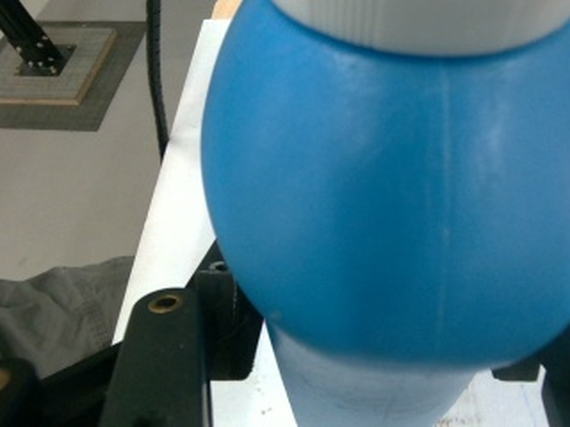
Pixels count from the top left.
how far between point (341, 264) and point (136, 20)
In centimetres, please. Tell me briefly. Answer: Point (341, 264) and point (136, 20) are 187.7 centimetres apart.
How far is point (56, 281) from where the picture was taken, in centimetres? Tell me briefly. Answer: Looking through the camera, point (56, 281) is about 45.7 centimetres away.
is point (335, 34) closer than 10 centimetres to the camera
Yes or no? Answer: yes
